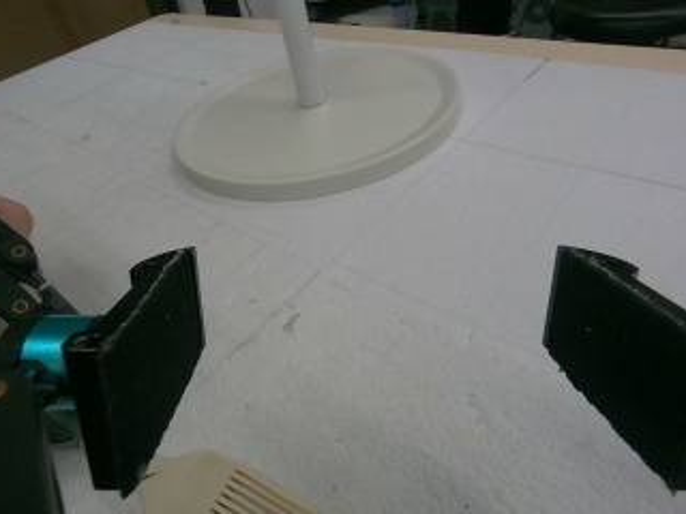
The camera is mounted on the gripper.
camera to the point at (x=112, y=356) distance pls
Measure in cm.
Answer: 6.4 cm
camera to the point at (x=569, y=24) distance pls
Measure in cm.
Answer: 95.1 cm
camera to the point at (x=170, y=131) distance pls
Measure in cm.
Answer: 37.1 cm
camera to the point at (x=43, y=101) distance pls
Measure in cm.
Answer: 48.5 cm
